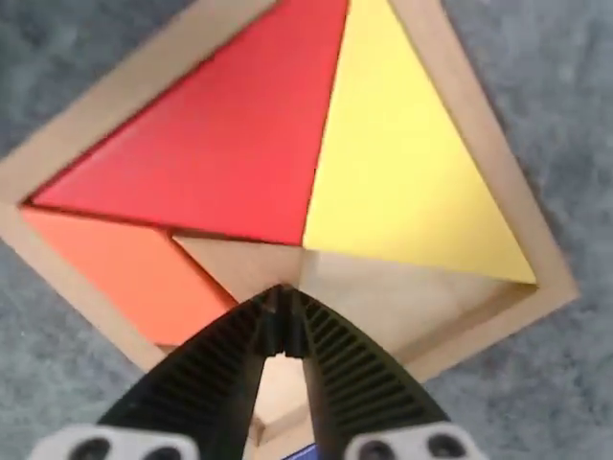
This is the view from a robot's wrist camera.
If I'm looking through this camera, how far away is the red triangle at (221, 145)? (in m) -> Around 0.110 metres.
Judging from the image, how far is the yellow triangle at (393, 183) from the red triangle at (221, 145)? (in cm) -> Around 4.5 centimetres.
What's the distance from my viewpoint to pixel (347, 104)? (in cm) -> Around 10.6 centimetres.
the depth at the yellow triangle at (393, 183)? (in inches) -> Around 4.5 inches.
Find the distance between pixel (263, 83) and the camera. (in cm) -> Around 10.5 centimetres.
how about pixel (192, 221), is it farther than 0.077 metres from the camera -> Yep.
